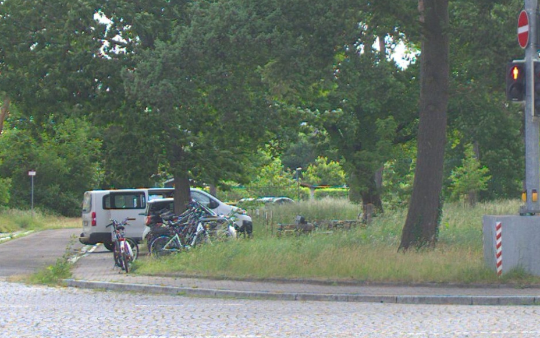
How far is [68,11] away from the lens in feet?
172

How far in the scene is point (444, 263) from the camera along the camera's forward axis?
31.9 m

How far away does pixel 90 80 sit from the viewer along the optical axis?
163ft

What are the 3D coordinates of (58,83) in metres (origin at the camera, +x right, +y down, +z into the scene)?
(-5.28, -2.11, 49.74)

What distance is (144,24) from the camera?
162 ft

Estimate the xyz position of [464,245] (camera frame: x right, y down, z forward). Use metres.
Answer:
(3.84, 1.50, 39.40)

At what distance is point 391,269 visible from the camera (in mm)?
33020

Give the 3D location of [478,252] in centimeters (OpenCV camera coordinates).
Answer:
(402, 160, 3859)

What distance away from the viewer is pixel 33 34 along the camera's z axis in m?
50.9

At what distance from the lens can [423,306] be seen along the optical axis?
1045 inches

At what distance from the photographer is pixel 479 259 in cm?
3757

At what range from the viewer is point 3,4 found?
50.6 metres
